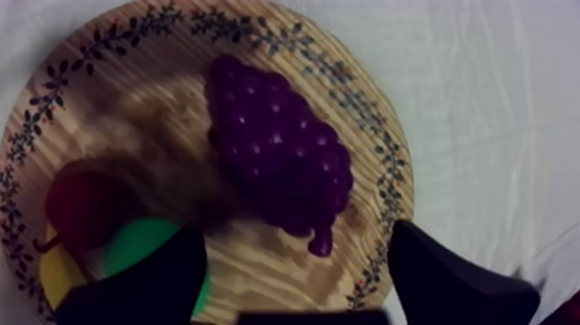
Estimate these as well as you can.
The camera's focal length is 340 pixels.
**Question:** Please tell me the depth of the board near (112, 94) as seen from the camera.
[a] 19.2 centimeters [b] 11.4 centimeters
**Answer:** a

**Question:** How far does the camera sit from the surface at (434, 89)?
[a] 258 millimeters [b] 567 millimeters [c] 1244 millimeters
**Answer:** a

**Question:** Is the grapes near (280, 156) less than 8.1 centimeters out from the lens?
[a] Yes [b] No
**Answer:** b

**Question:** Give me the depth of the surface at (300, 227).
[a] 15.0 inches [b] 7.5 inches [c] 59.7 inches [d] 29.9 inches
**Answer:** b

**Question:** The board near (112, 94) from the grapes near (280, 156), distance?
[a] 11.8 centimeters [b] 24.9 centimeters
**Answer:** a

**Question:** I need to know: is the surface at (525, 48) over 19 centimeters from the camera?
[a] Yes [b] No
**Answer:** a

